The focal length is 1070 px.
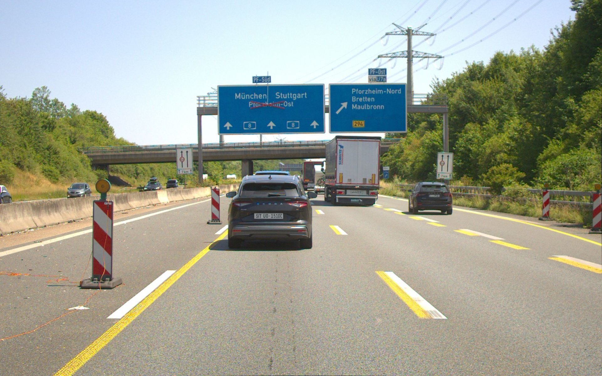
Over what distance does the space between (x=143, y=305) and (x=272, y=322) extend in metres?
2.09

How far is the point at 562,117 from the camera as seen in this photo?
2613 inches

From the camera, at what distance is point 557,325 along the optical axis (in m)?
11.4

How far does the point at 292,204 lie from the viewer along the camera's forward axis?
2203 centimetres

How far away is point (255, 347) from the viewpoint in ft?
31.7

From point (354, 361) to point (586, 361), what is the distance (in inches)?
78.1

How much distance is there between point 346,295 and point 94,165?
156 inches

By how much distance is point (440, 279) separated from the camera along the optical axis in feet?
53.5

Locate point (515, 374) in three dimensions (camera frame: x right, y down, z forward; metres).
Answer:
(1.70, 1.49, 8.46)

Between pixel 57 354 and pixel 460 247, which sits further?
pixel 460 247

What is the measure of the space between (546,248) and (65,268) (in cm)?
1114

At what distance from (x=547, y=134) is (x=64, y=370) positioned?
193ft

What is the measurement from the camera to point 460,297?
13.9m

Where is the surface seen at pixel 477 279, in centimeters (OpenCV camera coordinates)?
(273, 145, 1648)

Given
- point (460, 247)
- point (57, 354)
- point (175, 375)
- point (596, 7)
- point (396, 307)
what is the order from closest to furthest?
1. point (175, 375)
2. point (57, 354)
3. point (396, 307)
4. point (460, 247)
5. point (596, 7)

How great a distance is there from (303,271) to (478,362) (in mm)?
8596

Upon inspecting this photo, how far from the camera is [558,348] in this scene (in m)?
9.76

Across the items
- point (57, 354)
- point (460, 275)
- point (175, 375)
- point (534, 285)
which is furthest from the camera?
point (460, 275)

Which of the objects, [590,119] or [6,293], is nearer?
[6,293]

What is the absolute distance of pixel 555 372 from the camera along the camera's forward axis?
8.51 meters

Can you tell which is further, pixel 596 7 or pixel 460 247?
pixel 596 7

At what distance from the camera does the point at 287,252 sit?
21.8 metres

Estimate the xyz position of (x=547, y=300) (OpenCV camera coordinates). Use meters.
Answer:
(3.17, 1.46, 13.66)
